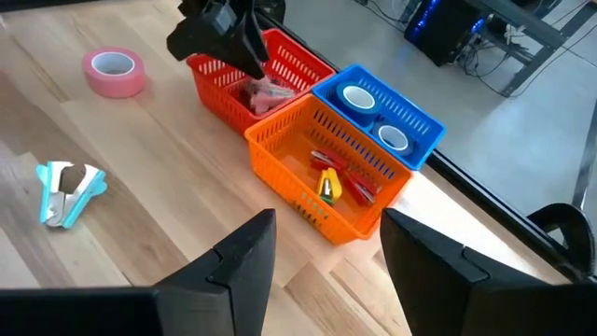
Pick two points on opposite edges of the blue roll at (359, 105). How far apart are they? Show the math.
Real size ≈ 6.2 cm
Edge pixels: (335, 87), (375, 117)
Size in the image = √((375 − 335)² + (117 − 87)²) = 50 px
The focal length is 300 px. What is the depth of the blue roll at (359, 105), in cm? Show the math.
Distance from the camera = focal length × real size / size in the image = 300 × 6.2 / 50 = 37.2 cm
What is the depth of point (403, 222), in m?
0.091
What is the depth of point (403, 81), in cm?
228.6
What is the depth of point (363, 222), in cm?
31.1
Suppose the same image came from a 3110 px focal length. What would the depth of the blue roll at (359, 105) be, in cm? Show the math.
Distance from the camera = focal length × real size / size in the image = 3110 × 6.2 / 50 = 385.6 cm
